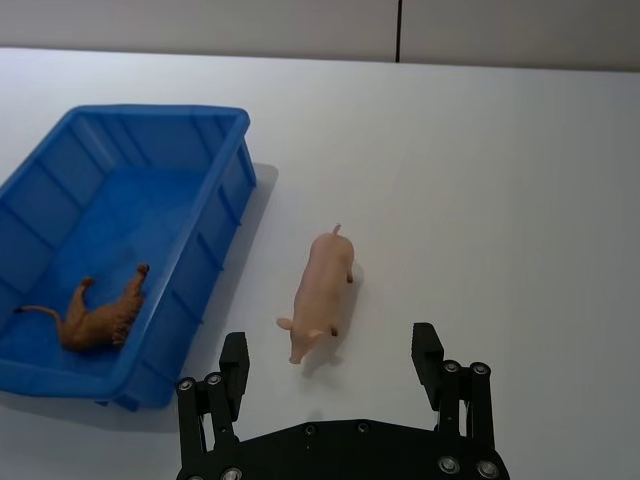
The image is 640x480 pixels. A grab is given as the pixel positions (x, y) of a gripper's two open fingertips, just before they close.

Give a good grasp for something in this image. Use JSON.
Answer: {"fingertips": [[290, 298], [356, 315]]}

